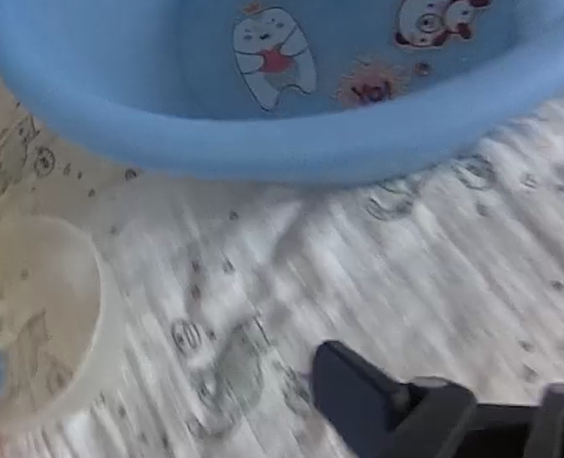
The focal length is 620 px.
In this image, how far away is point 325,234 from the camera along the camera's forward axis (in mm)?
243

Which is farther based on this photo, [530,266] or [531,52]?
[530,266]

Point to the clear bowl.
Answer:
[35,316]

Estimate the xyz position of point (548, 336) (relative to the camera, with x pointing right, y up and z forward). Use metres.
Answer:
(0.094, -0.037, 0.200)

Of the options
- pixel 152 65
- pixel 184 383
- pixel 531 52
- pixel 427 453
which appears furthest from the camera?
pixel 152 65

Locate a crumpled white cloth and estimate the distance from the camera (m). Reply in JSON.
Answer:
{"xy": [504, 282], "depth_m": 0.214}

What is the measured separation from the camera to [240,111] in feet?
0.914

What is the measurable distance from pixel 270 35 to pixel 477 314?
0.537 feet

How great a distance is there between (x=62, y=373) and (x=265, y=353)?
0.295 feet

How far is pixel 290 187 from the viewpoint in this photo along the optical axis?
0.256m

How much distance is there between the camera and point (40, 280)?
27.5cm

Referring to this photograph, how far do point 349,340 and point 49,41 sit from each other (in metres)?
0.158

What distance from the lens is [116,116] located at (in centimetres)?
17.2

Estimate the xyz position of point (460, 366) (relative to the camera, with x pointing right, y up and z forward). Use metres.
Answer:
(0.063, -0.047, 0.206)

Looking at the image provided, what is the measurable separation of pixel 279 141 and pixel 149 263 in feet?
0.406

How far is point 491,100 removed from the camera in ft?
0.482

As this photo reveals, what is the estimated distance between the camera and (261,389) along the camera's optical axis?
225mm

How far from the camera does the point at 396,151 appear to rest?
152 mm

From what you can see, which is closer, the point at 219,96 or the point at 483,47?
the point at 483,47
